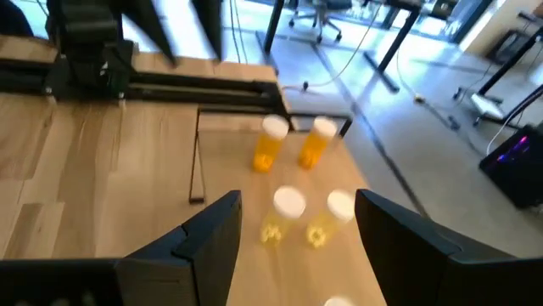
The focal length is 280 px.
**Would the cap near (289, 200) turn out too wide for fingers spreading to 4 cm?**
No.

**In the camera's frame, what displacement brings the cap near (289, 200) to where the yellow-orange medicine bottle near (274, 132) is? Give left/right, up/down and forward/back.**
1.2 cm left, 5.7 cm up and 5.1 cm forward.

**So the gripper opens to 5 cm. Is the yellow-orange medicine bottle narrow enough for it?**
Yes.

